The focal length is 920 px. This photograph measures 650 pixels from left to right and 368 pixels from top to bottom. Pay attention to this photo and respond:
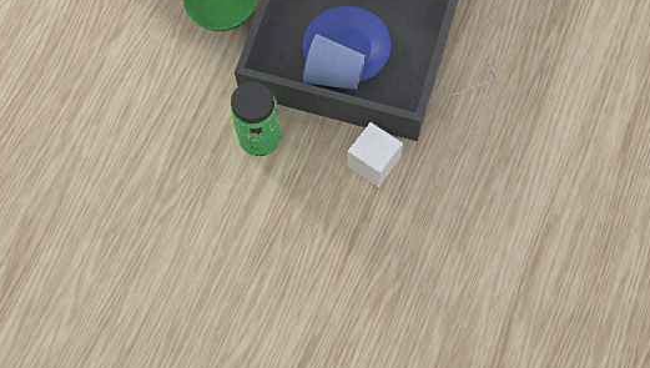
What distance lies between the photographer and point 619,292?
1367 millimetres

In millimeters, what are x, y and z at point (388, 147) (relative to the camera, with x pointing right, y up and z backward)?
(96, 55, -1392)

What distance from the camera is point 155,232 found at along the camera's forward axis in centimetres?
141.4

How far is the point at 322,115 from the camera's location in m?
1.48

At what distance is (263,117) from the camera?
4.385ft

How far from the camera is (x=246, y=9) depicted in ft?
5.06

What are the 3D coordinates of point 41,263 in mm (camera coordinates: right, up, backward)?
(-434, -122, -1399)

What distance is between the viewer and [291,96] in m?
1.45

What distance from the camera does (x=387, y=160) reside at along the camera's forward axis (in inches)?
54.51

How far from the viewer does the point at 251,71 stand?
4.681ft

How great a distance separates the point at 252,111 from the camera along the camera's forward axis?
1.34m
